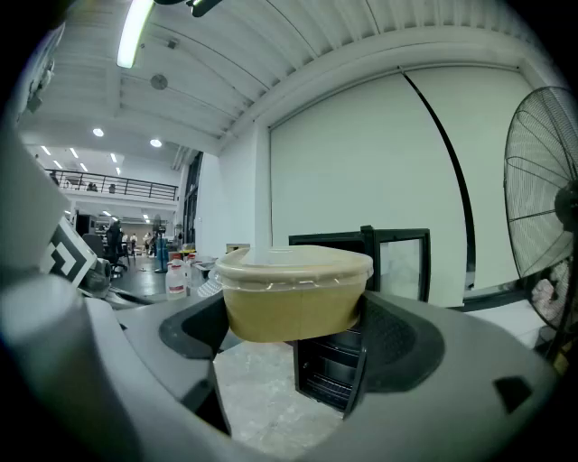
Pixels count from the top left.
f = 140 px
What is the distance between the camera and the surface at (320, 231)? Answer in feet. Tell me briefly.
=> 3.9 ft.
What distance separates the surface at (289, 345) from the camera? Answer in feet. Tell me briefly.
=> It's roughly 3.7 ft from the lens.
Where along the depth axis is the surface at (208, 173), counting from the camera? Answer in feet. Tell me briefly.
=> The surface at (208, 173) sits about 8.5 ft away.
For this photo, is the surface at (257, 118) or the surface at (376, 201) closer to the camera? Tell me briefly.
=> Should be the surface at (376, 201).
How far does the surface at (225, 179) lie from the point of view of this shot? Answer in feet. Tell me briefly.
=> Looks like 6.5 ft.
Estimate depth: the surface at (219, 174). Answer in feet. Tell me briefly.
=> Estimated at 7.2 ft.
how far the surface at (320, 231) from the surface at (219, 174)
Answer in feet. Tell me briefly.
=> 6.8 ft or so.
